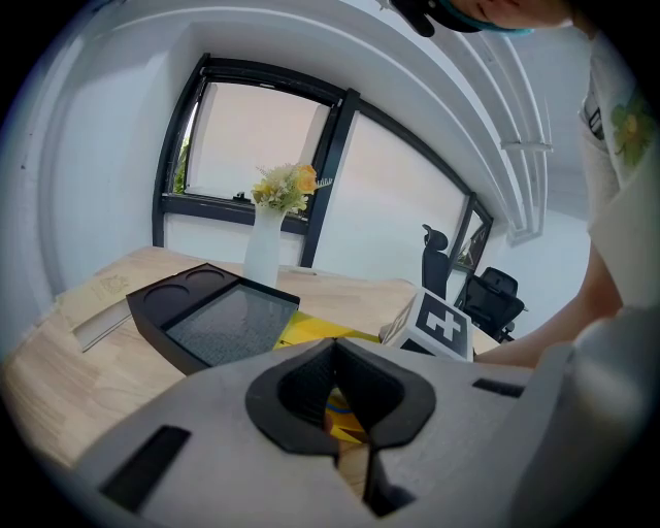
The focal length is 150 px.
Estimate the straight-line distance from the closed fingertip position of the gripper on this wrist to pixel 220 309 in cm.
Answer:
23.4

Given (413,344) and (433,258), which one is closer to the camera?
(413,344)

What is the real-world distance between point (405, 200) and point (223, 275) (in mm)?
1311

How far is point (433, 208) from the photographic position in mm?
1290

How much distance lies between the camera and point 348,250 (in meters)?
1.119

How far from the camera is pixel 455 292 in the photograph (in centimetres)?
204.8

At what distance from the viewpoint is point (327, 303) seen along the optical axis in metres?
0.465

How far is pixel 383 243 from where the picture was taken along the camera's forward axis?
3.976 ft

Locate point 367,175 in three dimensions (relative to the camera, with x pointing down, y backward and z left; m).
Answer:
(-0.604, -0.976, -0.250)

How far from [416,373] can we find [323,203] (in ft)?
2.949

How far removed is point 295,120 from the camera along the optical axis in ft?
2.490

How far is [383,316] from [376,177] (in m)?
0.952

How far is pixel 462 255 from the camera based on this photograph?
1.930 m

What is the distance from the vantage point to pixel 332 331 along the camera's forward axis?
31.5 centimetres

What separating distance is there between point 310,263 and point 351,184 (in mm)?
585

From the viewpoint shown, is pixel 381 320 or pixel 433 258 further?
pixel 433 258

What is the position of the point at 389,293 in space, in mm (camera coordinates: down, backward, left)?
(137, -679, -264)

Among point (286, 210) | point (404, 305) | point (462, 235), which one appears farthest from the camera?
point (462, 235)

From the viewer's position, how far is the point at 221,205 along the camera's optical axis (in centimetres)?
72.8

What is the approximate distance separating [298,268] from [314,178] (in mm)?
451

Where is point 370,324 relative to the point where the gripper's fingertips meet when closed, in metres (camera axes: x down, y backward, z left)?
(0.120, -0.309, -0.104)

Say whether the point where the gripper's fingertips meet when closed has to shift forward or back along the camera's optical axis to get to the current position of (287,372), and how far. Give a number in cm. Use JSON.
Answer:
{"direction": "back", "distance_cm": 5.3}

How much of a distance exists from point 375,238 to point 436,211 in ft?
2.528

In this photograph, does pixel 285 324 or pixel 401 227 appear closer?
pixel 285 324

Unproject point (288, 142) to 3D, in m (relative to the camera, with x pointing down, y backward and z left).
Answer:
(-0.756, -0.814, 0.269)

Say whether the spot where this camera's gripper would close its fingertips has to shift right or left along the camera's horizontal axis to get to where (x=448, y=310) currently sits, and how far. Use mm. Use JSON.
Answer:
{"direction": "right", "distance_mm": 104}

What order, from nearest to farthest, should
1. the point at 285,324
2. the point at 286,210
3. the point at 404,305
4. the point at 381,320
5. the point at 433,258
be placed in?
the point at 285,324
the point at 286,210
the point at 381,320
the point at 404,305
the point at 433,258
